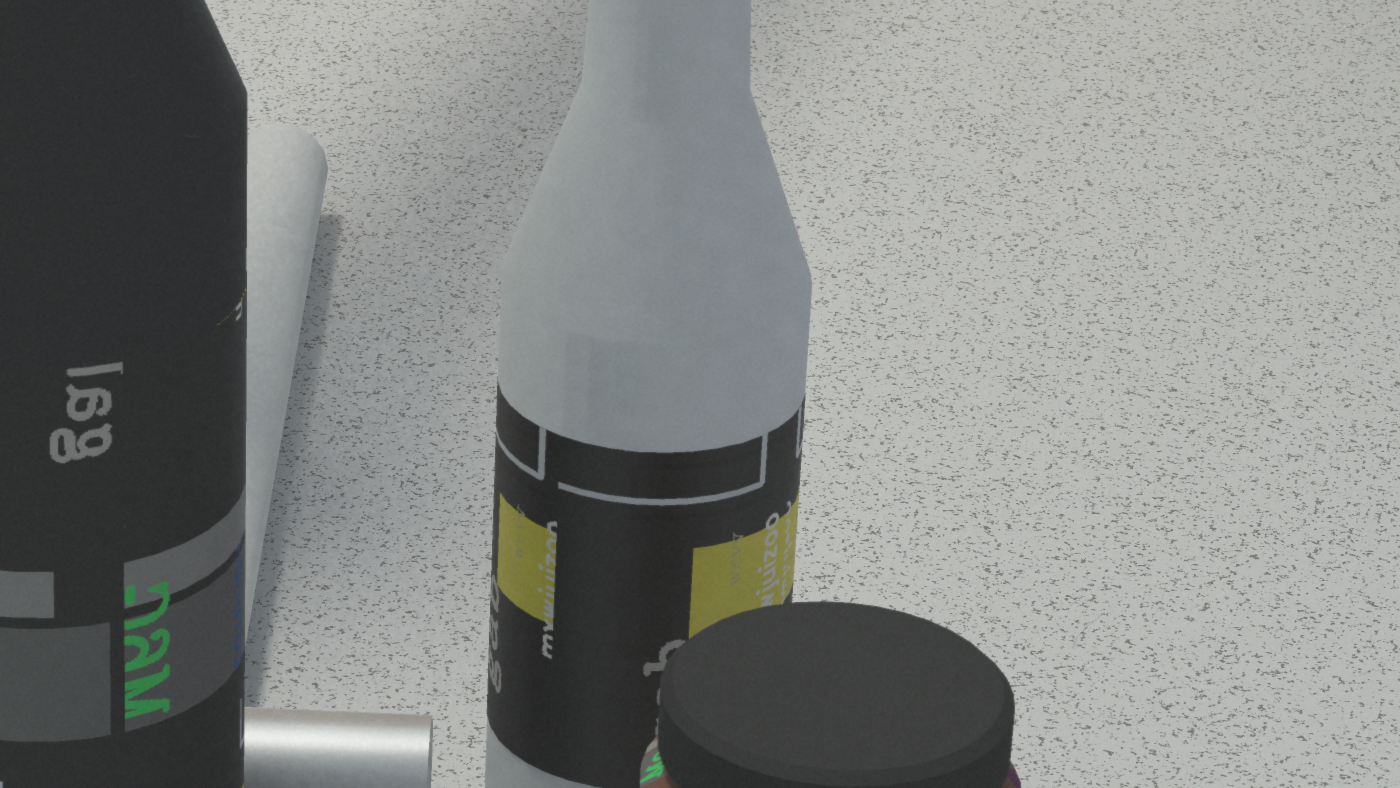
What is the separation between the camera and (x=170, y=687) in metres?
0.890

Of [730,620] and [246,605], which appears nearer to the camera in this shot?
[730,620]

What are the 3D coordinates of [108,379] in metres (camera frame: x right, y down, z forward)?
(-0.105, -0.003, 0.853)

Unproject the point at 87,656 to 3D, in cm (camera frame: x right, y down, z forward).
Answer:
(-11.2, 4.8, 87.7)

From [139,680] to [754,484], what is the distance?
0.124m

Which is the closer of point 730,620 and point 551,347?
point 730,620

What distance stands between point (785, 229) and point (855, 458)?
9.93 inches

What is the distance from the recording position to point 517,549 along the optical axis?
3.057 feet

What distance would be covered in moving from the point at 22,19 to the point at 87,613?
0.371 feet

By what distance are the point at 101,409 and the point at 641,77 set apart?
11.9cm

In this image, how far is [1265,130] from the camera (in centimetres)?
134.9

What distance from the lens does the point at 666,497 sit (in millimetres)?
912

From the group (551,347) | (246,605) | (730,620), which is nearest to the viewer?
(730,620)

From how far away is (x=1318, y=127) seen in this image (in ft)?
4.439

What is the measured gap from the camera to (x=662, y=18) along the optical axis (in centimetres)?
88.4

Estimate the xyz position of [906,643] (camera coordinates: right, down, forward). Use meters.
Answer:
(0.036, 0.044, 0.842)

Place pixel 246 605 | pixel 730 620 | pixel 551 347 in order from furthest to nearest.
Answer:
pixel 246 605
pixel 551 347
pixel 730 620

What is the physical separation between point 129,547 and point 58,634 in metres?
0.021

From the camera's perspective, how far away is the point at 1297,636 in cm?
109.1

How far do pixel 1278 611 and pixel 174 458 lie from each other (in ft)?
1.074

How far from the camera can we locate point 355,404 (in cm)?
117.2

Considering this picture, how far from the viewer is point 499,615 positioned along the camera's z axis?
945 mm
